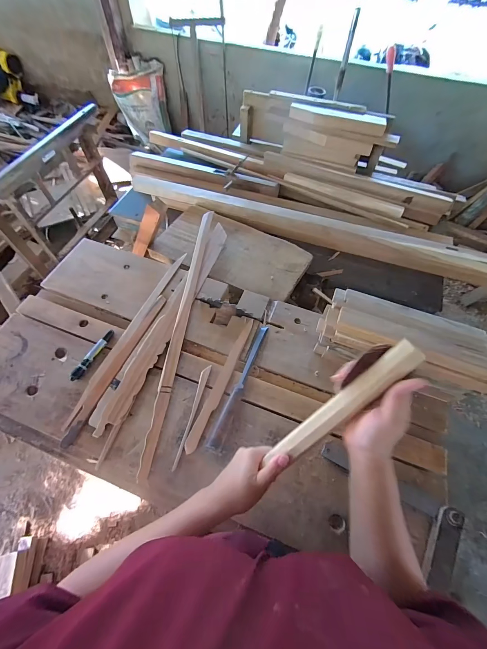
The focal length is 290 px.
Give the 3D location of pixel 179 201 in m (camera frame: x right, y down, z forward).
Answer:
(-0.223, -0.426, 0.988)

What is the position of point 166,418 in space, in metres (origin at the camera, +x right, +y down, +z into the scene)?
(-0.160, 0.194, 0.588)

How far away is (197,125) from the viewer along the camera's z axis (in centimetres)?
197.3

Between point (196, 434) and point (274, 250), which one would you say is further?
point (274, 250)

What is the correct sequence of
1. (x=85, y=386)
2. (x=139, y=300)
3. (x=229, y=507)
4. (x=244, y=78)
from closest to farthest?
(x=229, y=507), (x=85, y=386), (x=139, y=300), (x=244, y=78)

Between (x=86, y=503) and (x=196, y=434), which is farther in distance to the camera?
(x=86, y=503)

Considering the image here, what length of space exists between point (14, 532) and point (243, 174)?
5.346 feet

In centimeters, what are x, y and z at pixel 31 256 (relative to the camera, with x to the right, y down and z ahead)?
(-105.5, -33.9, 141.9)

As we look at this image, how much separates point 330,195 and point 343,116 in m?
0.232

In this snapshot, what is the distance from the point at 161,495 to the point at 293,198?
0.959 m

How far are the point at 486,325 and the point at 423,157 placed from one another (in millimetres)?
1044

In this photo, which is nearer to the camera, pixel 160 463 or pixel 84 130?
pixel 160 463

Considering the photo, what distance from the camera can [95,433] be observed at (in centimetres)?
56.2

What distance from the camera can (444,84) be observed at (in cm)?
144.3

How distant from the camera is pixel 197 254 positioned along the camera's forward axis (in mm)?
788

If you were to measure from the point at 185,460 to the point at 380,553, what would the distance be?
35.0cm

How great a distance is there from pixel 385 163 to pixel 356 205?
0.356 meters

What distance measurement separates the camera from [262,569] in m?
0.257

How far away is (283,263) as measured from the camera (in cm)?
83.6

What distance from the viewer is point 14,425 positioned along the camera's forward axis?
589 mm

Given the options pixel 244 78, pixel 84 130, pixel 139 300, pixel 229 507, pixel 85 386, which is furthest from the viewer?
pixel 244 78

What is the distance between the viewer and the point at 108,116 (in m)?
2.092

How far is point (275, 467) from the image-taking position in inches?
15.20
